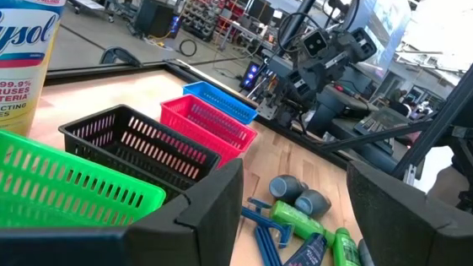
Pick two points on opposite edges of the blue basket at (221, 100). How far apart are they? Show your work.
Actual span ~ 16.9 cm
Edges: (188, 84), (254, 117)
Span in pixels = sqrt((254 - 188)**2 + (117 - 84)**2) = 74 px
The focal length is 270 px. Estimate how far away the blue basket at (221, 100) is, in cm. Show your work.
Depth = focal length * actual span / span in pixels = 270 * 16.9 / 74 = 61.7 cm
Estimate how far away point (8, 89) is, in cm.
23.8
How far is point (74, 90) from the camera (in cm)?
52.0
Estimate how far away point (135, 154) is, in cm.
42.6
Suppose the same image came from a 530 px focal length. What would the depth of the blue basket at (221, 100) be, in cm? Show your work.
Depth = focal length * actual span / span in pixels = 530 * 16.9 / 74 = 121.0 cm
